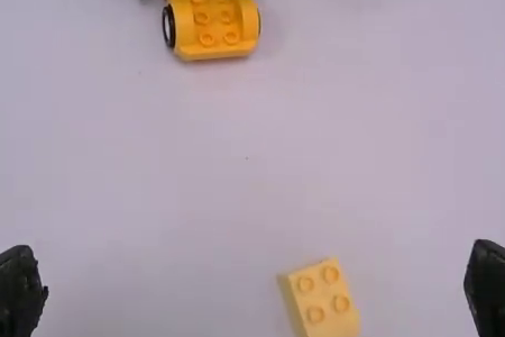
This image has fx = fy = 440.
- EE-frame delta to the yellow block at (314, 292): Right: 1.3 inches / down: 4.7 inches / forward: 3.9 inches.
